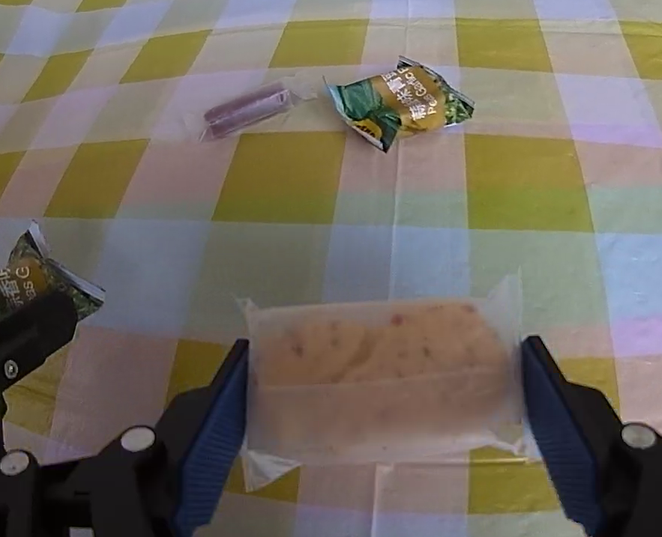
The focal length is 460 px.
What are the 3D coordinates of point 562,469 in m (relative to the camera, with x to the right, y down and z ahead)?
(0.044, 0.041, 0.077)

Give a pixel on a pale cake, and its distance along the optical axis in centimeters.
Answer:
[381, 367], 10.5 centimeters

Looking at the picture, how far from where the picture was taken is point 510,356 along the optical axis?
0.10m

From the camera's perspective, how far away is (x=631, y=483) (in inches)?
2.35

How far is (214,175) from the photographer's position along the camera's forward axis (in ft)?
0.72

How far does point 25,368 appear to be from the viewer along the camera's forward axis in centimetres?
11.1

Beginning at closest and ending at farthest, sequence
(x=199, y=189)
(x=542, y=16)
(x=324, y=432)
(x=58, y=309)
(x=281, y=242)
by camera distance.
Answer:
(x=324, y=432) < (x=58, y=309) < (x=281, y=242) < (x=199, y=189) < (x=542, y=16)

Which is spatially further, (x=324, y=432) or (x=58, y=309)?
(x=58, y=309)

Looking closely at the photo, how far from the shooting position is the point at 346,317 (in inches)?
4.50

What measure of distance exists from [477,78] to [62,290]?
22.4 centimetres

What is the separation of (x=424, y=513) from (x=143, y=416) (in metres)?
0.11

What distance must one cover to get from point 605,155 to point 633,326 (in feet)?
0.30

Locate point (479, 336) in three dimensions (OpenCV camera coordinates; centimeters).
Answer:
(3.4, 1.6, 10.4)

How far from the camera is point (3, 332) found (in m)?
0.11

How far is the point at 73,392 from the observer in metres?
0.17

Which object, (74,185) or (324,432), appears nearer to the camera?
(324,432)

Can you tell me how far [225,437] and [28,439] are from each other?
14.2 cm

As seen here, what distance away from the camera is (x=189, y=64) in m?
0.27
